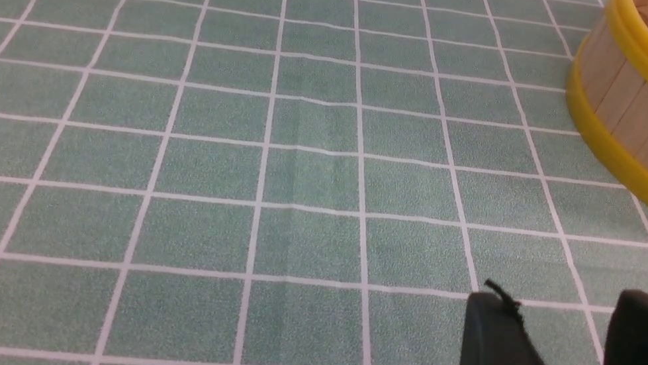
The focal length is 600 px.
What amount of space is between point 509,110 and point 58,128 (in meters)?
0.254

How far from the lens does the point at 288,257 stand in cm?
26.0

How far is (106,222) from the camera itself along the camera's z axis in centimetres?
25.8

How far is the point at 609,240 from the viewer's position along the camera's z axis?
0.987 feet

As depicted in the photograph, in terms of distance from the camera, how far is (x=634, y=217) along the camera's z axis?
1.036 ft

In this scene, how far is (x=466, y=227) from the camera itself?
0.950 feet

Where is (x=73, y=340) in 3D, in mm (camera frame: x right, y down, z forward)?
(-42, 27, 102)

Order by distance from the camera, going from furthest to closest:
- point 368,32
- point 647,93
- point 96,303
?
point 368,32
point 647,93
point 96,303

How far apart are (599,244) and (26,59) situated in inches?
12.35

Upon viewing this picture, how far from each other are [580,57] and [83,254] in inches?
11.79

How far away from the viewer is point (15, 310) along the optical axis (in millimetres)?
90

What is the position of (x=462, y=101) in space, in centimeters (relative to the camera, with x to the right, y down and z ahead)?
(8.5, -5.0, 36.4)

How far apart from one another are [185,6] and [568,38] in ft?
0.905

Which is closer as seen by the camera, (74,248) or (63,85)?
(74,248)

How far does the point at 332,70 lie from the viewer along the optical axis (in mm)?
364

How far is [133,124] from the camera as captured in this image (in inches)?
11.91

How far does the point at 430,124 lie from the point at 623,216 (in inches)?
4.44

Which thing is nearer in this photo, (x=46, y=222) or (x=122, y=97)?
(x=46, y=222)

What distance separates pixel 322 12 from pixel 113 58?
0.476ft

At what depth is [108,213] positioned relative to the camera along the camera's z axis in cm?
26.2

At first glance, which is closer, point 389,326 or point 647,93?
point 389,326

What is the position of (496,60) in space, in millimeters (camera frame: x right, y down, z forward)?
(116, -82, 404)

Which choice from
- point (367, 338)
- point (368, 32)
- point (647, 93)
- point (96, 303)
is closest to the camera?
point (96, 303)
